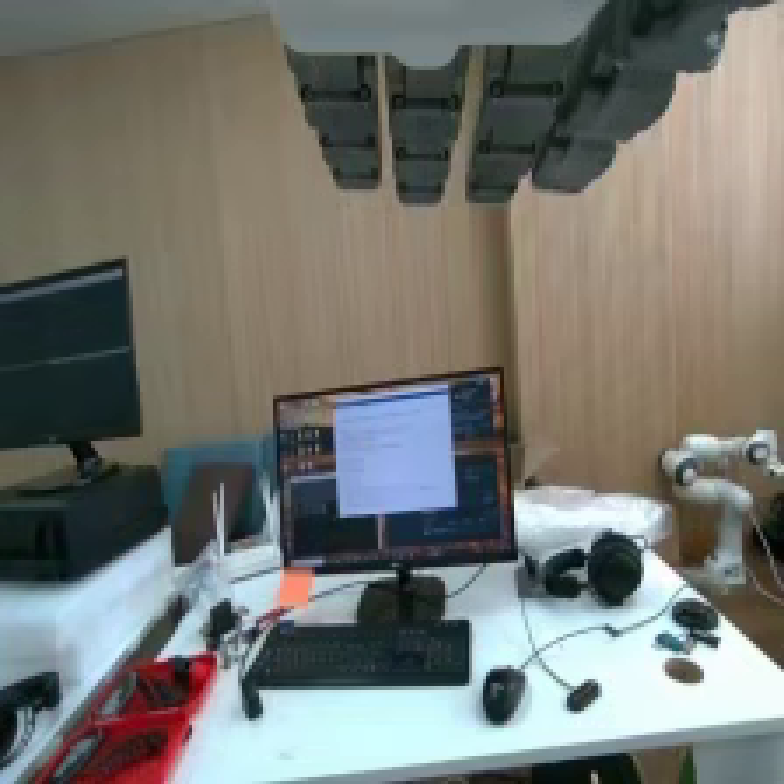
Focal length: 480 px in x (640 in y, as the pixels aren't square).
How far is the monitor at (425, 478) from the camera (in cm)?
110.1
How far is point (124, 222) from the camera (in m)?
2.747
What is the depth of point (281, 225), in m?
2.731
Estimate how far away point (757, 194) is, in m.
2.522
